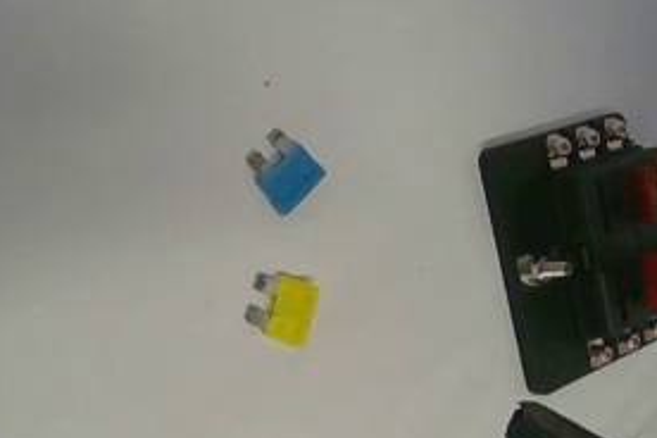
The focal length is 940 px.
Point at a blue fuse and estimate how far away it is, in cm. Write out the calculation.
Location: (286, 174)
Edge pixels: (263, 152), (306, 196)
Size in the image = sqrt((306 - 263)^2 + (196 - 152)^2) = 62 px
Physical size: about 1.8 cm
Distance from the camera = focal length * physical size / size in the image = 940 * 1.8 / 62 = 27.3 cm
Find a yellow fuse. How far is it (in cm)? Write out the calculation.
Location: (286, 317)
Edge pixels: (274, 340), (289, 275)
Size in the image = sqrt((289 - 274)^2 + (340 - 275)^2) = 67 px
Physical size: about 1.9 cm
Distance from the camera = focal length * physical size / size in the image = 940 * 1.9 / 67 = 26.7 cm
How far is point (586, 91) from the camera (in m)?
0.33
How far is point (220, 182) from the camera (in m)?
0.26
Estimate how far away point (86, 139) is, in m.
0.24
